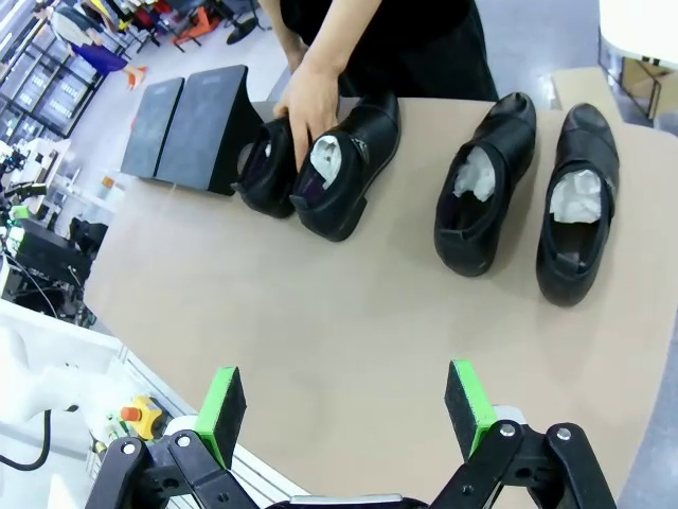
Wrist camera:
The width of the buckled black shoe at 346,158 is 9.7 centimetres.
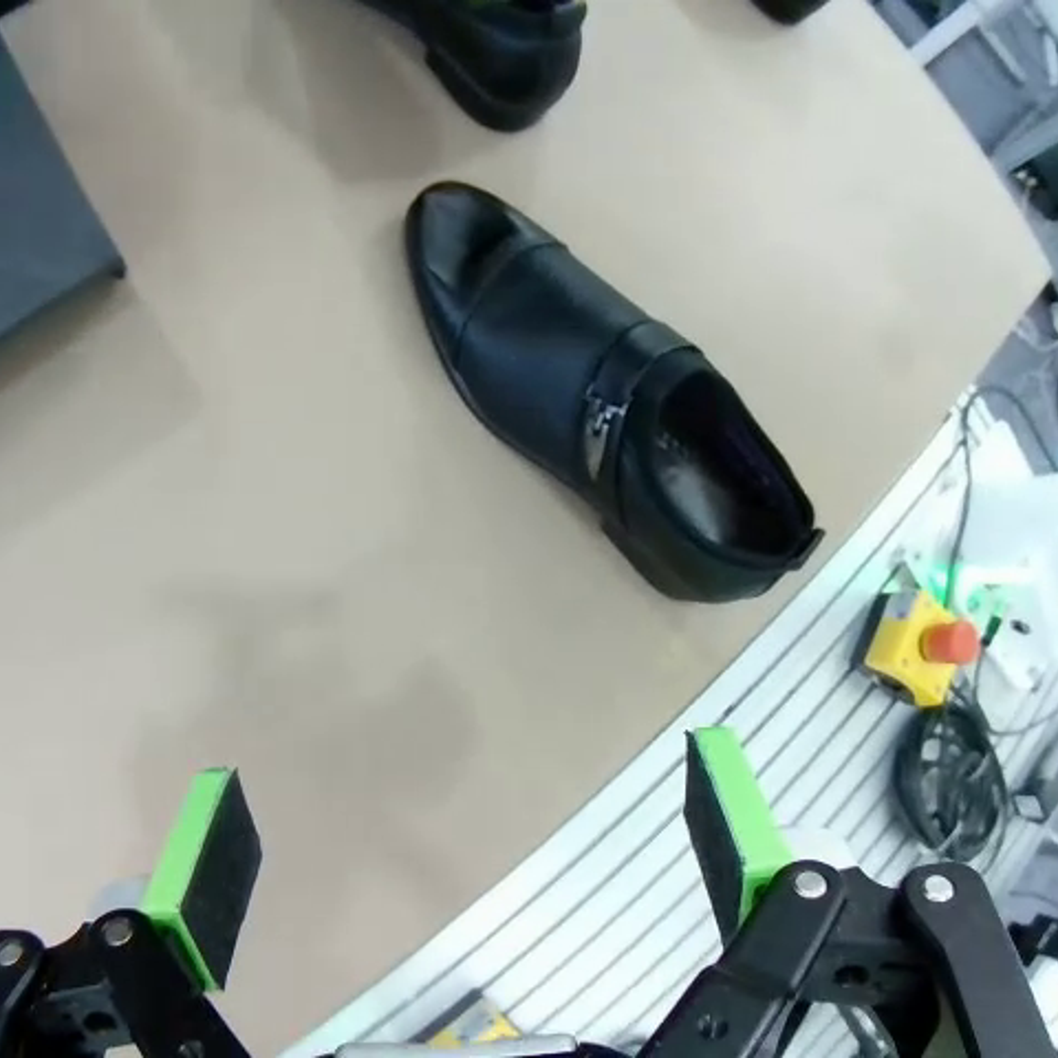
The width of the glossy black leather dress shoe at 596,391 is 9.1 centimetres.
